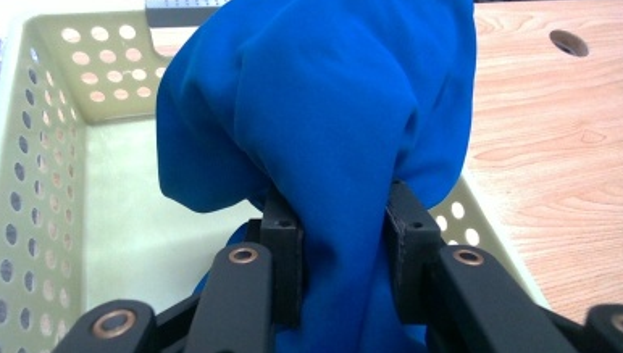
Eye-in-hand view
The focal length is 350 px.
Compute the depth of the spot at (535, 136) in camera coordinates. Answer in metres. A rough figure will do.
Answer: 0.33 metres, roughly.
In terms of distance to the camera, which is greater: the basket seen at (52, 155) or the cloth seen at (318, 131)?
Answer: The basket is deeper.
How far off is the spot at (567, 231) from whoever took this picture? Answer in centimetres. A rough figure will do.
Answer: Maybe 27 centimetres.
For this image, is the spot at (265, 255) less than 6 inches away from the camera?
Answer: Yes
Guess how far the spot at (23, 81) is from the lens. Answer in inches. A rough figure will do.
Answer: It's 7 inches away.
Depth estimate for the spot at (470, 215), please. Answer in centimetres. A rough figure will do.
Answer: Depth: 17 centimetres.
